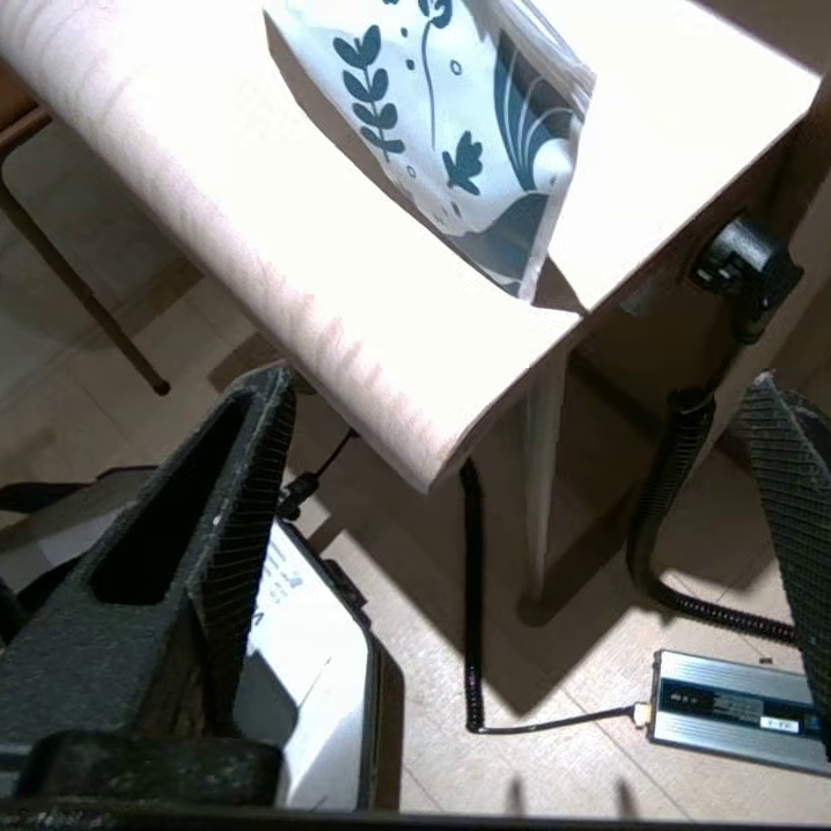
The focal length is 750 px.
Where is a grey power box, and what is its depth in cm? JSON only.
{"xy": [733, 710], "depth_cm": 90.7}
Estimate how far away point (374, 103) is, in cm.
24.0
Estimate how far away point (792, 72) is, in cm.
28.9
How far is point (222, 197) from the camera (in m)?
0.291
